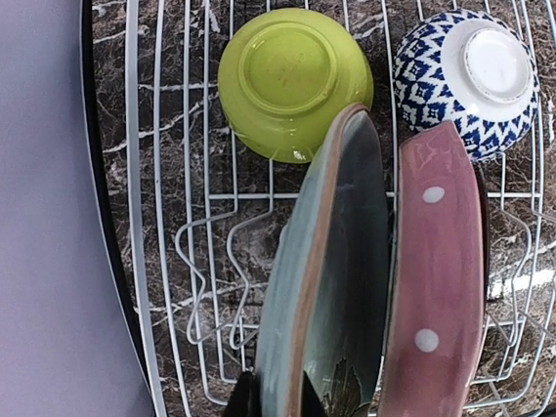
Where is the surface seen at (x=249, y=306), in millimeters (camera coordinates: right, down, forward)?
(-25, 87, 289)

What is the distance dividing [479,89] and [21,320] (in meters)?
0.381

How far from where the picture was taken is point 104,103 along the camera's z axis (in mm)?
285

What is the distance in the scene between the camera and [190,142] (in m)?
0.277

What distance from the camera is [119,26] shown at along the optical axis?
273mm

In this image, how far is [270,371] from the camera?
0.231ft

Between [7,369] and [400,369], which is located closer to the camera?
[400,369]

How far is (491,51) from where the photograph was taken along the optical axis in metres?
0.159

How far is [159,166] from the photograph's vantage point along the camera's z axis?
284 millimetres

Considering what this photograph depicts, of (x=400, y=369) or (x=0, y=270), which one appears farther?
(x=0, y=270)

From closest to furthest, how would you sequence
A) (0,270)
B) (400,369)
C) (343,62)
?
1. (400,369)
2. (343,62)
3. (0,270)

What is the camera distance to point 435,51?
0.177m

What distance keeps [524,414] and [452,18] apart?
1.331 feet

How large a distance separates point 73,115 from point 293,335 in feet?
1.214

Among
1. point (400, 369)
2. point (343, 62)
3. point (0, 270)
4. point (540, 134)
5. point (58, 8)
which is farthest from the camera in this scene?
point (58, 8)

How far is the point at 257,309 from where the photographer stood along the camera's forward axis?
288 mm

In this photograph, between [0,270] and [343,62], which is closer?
[343,62]

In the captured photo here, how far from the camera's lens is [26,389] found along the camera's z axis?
202 mm

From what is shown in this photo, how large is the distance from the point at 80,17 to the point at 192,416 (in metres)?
0.500

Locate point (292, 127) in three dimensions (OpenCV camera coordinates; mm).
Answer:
(9, -47, 192)

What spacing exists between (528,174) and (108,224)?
1.432 ft

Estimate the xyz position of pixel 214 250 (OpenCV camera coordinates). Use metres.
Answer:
(-0.055, 0.036, 0.286)

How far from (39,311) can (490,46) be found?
0.405 meters
